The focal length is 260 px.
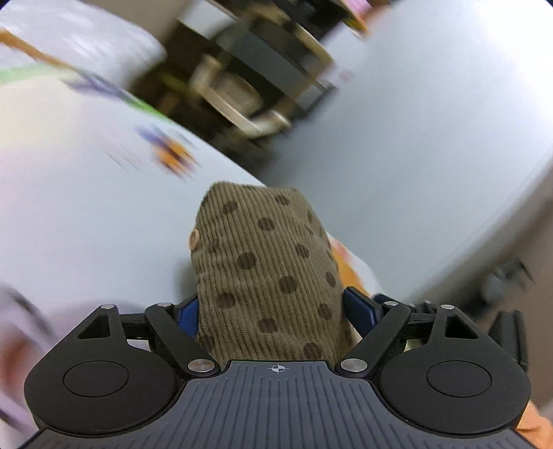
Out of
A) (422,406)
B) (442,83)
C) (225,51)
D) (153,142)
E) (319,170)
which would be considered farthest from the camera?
(319,170)

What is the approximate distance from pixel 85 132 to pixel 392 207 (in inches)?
36.70

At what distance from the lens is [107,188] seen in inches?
6.05

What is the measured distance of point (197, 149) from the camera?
27.9 cm

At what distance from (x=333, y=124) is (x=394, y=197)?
0.58m

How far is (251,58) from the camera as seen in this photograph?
41.43 inches

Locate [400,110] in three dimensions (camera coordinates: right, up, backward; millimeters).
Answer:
(528, 526, -968)

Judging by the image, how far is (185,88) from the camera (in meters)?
1.17

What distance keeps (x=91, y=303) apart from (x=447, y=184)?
951mm

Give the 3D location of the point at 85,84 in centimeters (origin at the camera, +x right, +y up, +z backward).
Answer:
(-21.2, 15.8, -18.9)

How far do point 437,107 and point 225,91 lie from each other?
0.90m

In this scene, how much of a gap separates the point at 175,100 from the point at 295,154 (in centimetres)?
74.9

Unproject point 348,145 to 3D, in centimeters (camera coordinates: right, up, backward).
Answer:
(31.8, 39.2, -113.9)

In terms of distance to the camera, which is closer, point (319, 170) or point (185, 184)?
point (185, 184)

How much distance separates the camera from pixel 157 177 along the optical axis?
20.2 cm

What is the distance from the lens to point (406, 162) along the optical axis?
893mm

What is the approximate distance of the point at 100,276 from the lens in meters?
0.11

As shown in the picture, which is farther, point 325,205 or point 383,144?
point 325,205

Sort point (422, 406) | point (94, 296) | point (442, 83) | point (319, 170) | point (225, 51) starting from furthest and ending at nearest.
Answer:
point (319, 170) > point (225, 51) > point (442, 83) > point (94, 296) > point (422, 406)

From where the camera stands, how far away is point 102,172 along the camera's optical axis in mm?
156

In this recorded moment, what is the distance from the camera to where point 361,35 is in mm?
1283

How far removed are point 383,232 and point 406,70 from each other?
2.711 feet
